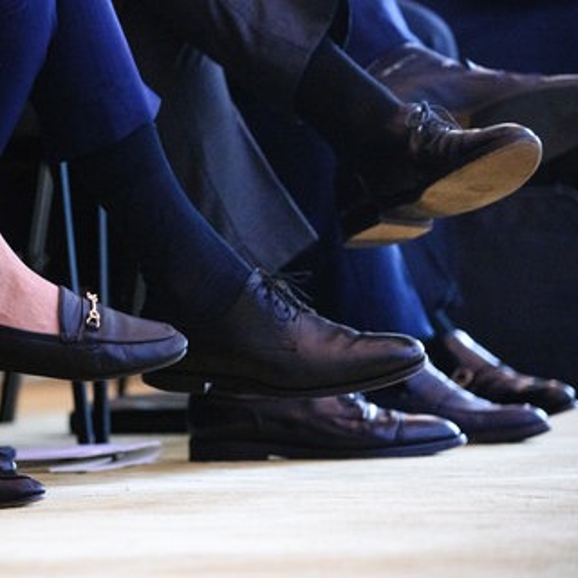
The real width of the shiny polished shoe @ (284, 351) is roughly 11 centimeters.
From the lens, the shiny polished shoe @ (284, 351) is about 252 centimeters away.
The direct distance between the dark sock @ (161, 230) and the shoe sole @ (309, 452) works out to 35 centimeters.
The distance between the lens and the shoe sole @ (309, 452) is 268 centimeters.
